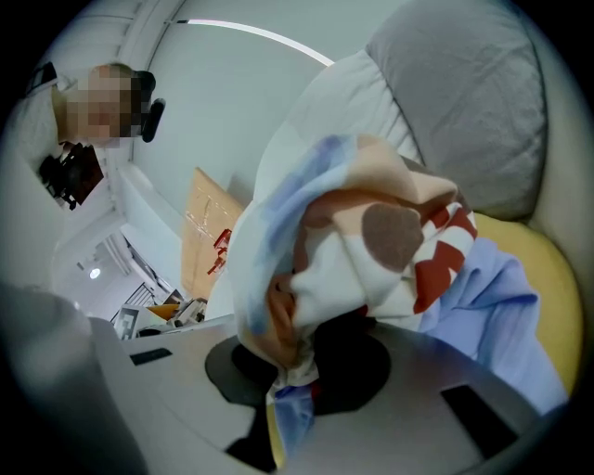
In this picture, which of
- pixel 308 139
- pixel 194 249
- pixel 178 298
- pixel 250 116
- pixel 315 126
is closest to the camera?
pixel 315 126

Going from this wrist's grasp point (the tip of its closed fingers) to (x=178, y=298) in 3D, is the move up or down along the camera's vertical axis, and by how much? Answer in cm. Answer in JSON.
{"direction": "down", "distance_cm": 103.0}

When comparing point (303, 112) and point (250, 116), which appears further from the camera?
point (250, 116)

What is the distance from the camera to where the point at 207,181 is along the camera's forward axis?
0.79 m

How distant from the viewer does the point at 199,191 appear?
2.773ft

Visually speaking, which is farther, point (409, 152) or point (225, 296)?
point (225, 296)

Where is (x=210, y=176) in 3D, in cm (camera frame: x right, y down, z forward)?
(-77.7, -55.5, 105.2)

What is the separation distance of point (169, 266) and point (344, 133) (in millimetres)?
3029

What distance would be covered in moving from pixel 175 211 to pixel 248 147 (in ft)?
4.45

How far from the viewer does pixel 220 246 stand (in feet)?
2.04

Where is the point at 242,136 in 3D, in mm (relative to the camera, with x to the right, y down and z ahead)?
(-390, -723, 812)

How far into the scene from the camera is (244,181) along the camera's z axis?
1002mm

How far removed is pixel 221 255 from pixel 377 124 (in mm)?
939

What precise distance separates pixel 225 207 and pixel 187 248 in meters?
0.89

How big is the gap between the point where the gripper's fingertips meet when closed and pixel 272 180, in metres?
0.34

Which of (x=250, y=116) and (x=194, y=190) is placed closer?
(x=250, y=116)

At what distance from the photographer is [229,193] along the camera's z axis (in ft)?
3.59

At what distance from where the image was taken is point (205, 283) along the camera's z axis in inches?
62.30

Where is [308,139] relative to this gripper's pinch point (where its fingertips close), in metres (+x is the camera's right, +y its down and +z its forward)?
(0.030, -0.271, 0.159)

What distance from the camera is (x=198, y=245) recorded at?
3.872ft

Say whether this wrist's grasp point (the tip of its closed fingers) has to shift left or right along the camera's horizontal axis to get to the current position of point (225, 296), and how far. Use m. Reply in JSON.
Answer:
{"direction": "left", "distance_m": 0.210}

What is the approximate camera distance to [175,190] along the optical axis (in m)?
1.25

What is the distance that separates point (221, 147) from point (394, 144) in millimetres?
1184

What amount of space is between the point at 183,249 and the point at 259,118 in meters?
1.50

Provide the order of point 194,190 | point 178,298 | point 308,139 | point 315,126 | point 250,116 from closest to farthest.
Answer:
point 315,126
point 308,139
point 250,116
point 194,190
point 178,298

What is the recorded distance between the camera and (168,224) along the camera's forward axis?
4.255ft

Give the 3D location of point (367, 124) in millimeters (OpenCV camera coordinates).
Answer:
(105, -175, 164)
